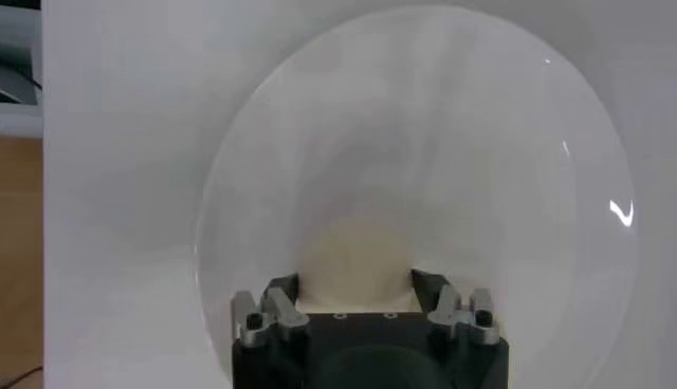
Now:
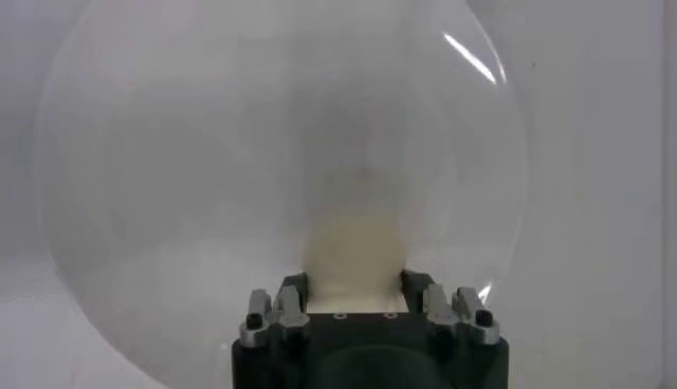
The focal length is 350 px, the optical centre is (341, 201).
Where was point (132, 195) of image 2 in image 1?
[270, 251]
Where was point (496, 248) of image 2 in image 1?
[595, 338]
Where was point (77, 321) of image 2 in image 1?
[200, 361]
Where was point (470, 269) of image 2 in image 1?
[565, 354]
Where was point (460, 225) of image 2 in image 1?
[562, 310]
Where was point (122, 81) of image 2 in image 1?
[280, 146]
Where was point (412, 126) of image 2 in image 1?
[530, 209]
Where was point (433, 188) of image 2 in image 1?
[541, 271]
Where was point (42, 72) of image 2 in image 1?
[208, 127]
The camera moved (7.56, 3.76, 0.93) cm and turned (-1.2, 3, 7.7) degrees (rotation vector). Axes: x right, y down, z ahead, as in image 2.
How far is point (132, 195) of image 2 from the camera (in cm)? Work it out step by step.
Match in image 1: (270, 251)
Lens distortion: small
With the camera's turn undone = (270, 251) rotated by (1.2, -3, -7.7) degrees = (258, 254)
Disparity in x = 258 - 132 = 126 px
Pixels from centre = 258 - 341 = -83 px
Depth = (focal length * move right - pixels from centre * move ahead) / disparity = (350 * 7.56 - (-83) * 0.93) / 126 = (2646 - (-77.19)) / 126 = 2723.19 / 126 = 21.6 cm
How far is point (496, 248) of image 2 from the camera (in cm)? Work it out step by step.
Match in image 1: (595, 338)
Lens distortion: small
With the camera's turn undone = (595, 338) rotated by (1.2, -3, -7.7) degrees = (581, 292)
Disparity in x = 581 - 496 = 85 px
Pixels from centre = 581 - 341 = 240 px
Depth = (focal length * move right - pixels from centre * move ahead) / disparity = (350 * 7.56 - 240 * 0.93) / 85 = (2646 - 223.2) / 85 = 2422.8 / 85 = 28.5 cm
